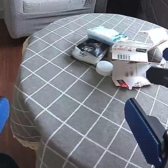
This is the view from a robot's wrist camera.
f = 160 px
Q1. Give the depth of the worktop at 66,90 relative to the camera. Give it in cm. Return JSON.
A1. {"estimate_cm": 25}

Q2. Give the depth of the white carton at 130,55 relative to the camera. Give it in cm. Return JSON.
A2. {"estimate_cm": 28}

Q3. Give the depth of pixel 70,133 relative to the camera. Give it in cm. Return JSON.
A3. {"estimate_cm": 20}

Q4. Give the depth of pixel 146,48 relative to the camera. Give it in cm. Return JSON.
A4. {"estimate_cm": 29}

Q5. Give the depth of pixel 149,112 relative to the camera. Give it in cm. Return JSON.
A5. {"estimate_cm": 24}

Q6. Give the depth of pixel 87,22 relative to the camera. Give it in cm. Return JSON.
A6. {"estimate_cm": 42}

